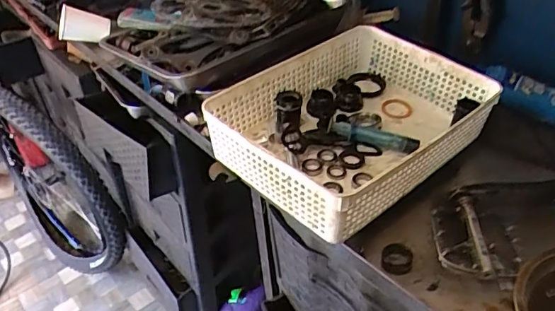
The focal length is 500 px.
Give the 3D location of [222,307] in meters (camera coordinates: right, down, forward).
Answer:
(-0.139, 0.386, 1.269)

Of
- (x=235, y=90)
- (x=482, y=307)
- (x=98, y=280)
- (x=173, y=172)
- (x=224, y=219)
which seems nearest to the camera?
(x=482, y=307)

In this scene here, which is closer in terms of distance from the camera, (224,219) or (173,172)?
(173,172)

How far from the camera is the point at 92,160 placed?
1.429 meters

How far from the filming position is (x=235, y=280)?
1.261m

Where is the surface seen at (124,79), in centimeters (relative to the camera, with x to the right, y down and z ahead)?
(-28.3, -14.1, 92.7)

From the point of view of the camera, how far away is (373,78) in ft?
2.556

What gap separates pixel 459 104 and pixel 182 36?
424 mm

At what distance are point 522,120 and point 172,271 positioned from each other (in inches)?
39.40

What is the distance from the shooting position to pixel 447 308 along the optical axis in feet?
1.673

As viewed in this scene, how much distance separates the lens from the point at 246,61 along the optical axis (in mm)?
776

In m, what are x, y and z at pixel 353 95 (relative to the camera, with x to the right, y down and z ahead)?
(0.112, -0.089, 0.738)

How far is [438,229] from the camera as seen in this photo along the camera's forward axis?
542 millimetres

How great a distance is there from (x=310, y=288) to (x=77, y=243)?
1.240 m

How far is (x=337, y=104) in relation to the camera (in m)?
0.727

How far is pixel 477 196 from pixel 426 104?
198 mm

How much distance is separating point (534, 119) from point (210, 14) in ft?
1.660

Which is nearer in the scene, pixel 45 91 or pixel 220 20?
pixel 220 20

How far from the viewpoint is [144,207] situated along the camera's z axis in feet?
4.091

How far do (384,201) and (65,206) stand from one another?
53.79 inches

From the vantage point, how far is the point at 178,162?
101.4cm

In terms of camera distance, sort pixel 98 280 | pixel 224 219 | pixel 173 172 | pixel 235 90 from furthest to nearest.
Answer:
pixel 98 280 > pixel 224 219 > pixel 173 172 > pixel 235 90

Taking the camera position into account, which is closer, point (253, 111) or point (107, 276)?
point (253, 111)
